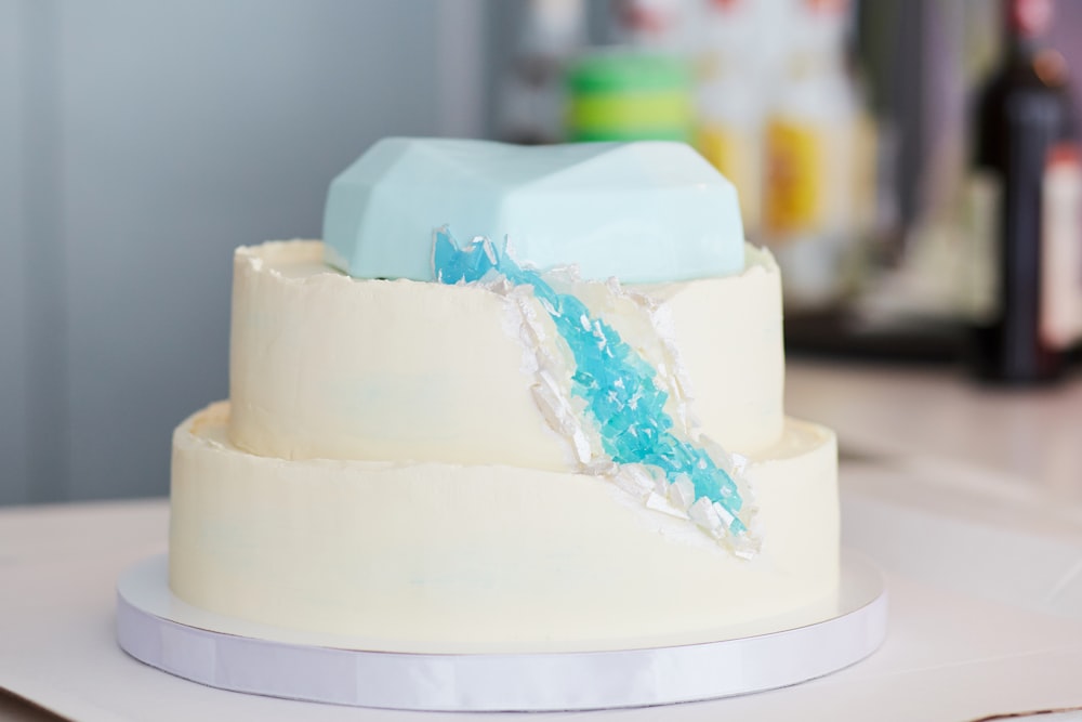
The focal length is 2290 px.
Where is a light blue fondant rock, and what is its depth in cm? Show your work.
Position in the image: (538, 209)
Edge pixels: (327, 202), (739, 212)
Apparent span = √((739 − 327)² + (212 − 202)²) = 412 px
Actual span ≈ 16.6 cm
Depth = focal length × actual span / apparent span = 2290 × 16.6 / 412 = 92.3 cm
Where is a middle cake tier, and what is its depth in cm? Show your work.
Position in the image: (475, 362)
Edge pixels: (233, 366), (782, 357)
Apparent span = √((782 − 233)² + (366 − 357)²) = 549 px
Actual span ≈ 21.6 cm
Depth = focal length × actual span / apparent span = 2290 × 21.6 / 549 = 90.1 cm
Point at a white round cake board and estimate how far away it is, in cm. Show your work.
Position in the image: (496, 671)
Edge pixels: (122, 644), (874, 650)
Apparent span = √((874 − 122)² + (650 − 644)²) = 752 px
Actual span ≈ 28.5 cm
Depth = focal length × actual span / apparent span = 2290 × 28.5 / 752 = 86.8 cm
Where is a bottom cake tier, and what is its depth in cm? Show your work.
Position in the image: (483, 549)
Edge pixels: (174, 538), (834, 560)
Apparent span = √((834 − 174)² + (560 − 538)²) = 660 px
Actual span ≈ 25.5 cm
Depth = focal length × actual span / apparent span = 2290 × 25.5 / 660 = 88.5 cm
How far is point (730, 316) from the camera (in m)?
0.929
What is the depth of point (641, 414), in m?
0.891
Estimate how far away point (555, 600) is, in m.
0.877
